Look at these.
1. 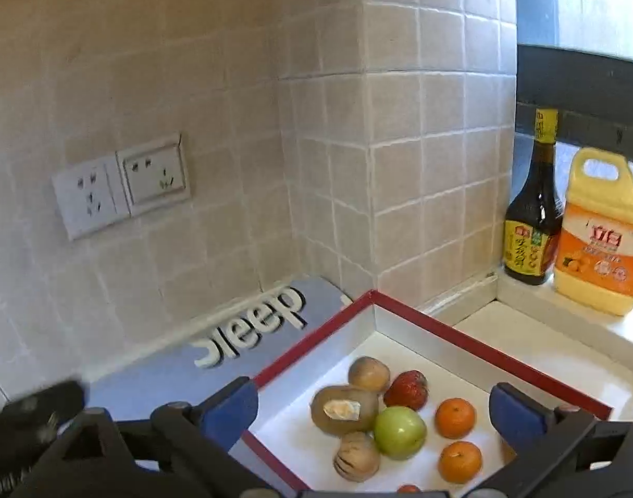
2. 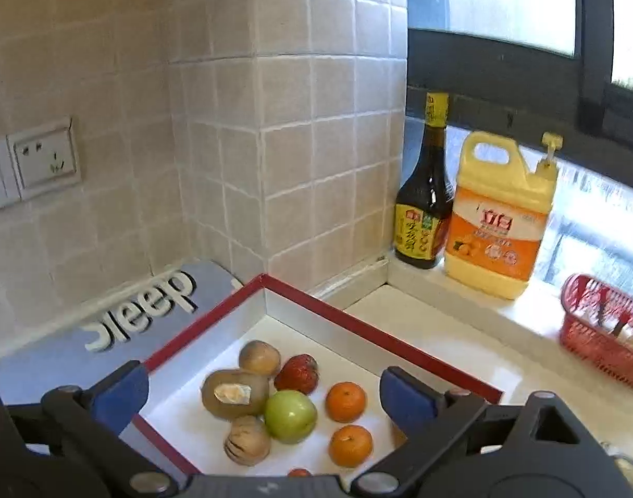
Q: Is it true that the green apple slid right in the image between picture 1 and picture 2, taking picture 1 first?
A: No
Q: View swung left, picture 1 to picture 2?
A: No
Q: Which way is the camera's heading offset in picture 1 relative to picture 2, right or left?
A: Left
